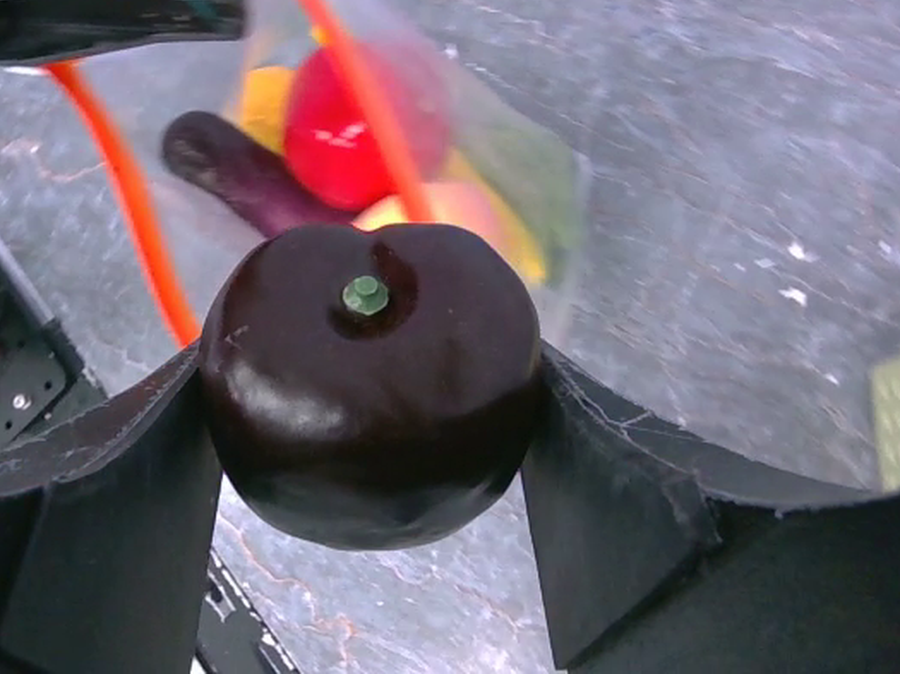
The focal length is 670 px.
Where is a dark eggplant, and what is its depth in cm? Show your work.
Location: (374, 395)
Edges: (204, 387), (540, 387)
Size in pixels = 540 - 204 = 336 px
Real size ~ 5.7 cm
Depth = focal length * real size / size in pixels = 670 * 5.7 / 336 = 11.4 cm
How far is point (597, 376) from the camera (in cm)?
37.7
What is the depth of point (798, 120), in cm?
37.6
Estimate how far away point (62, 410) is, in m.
0.460
